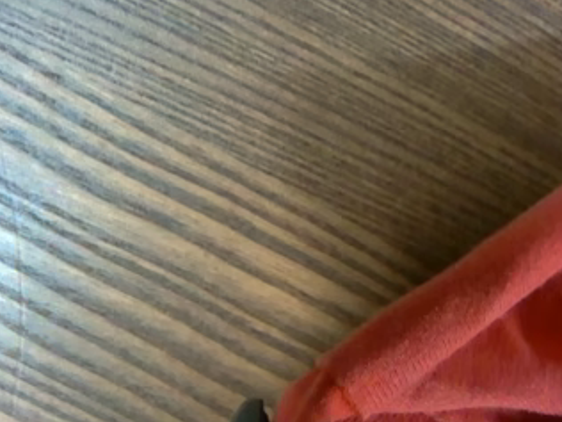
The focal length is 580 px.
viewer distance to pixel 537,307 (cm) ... 14.1
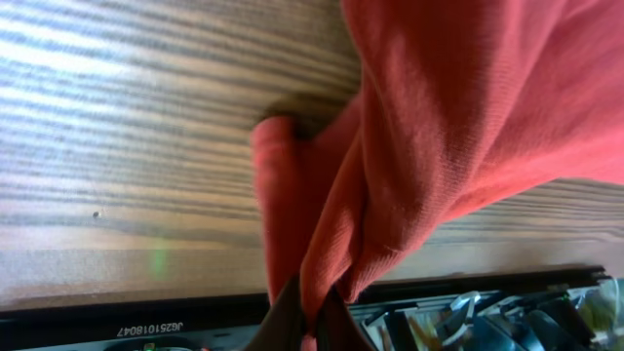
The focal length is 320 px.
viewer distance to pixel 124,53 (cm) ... 10.6
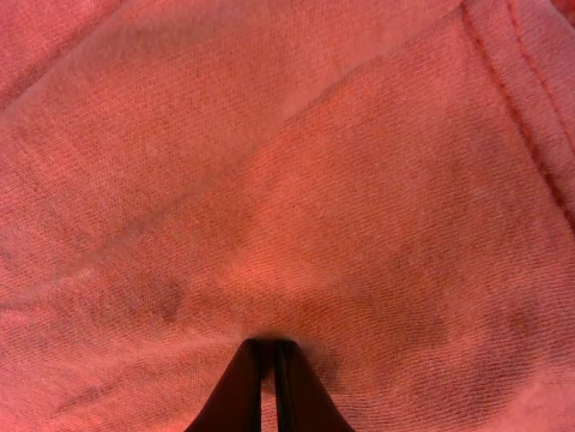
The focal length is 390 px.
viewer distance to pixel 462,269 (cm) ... 9.0
